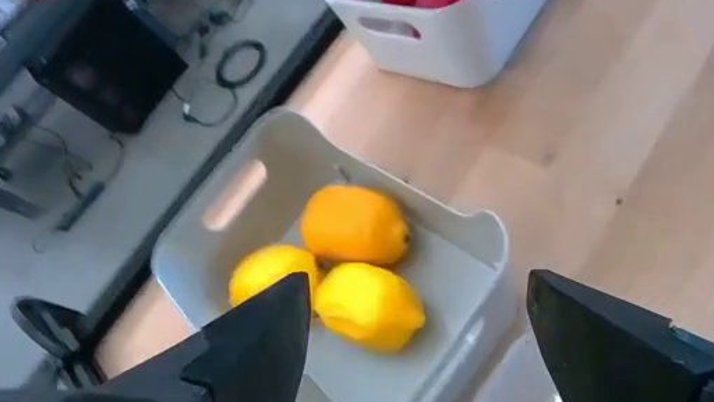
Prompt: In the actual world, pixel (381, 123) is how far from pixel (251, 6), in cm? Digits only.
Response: 242.6

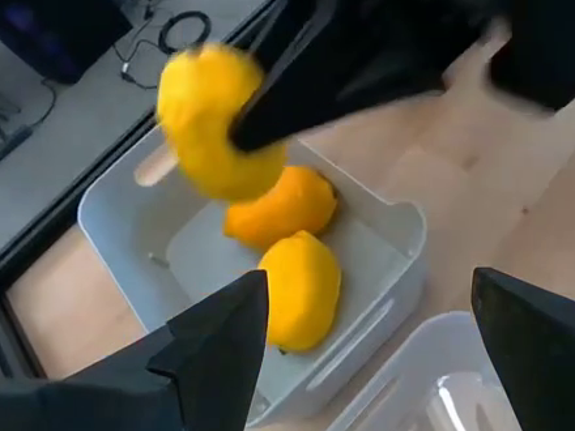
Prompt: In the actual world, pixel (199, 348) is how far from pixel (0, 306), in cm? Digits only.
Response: 39.0

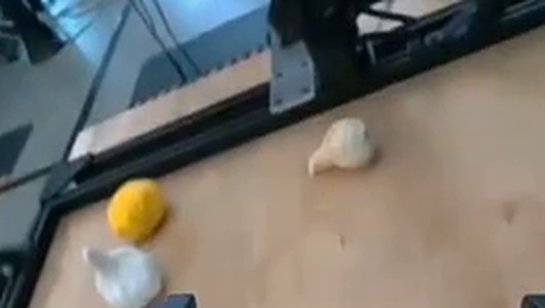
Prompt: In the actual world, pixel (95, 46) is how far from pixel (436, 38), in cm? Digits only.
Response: 362.5

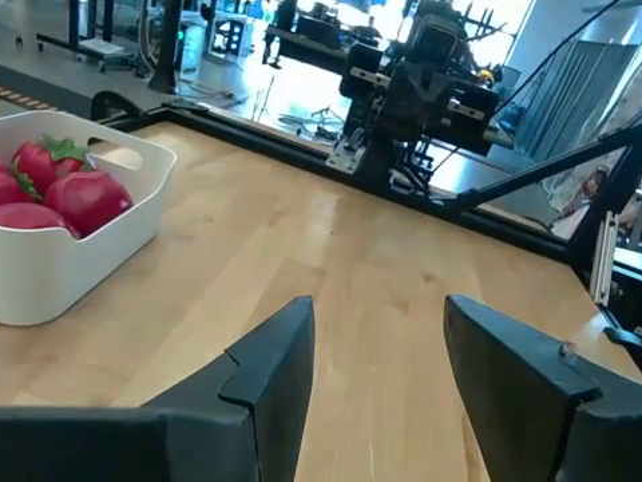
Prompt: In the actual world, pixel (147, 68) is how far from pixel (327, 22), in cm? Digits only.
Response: 376.3

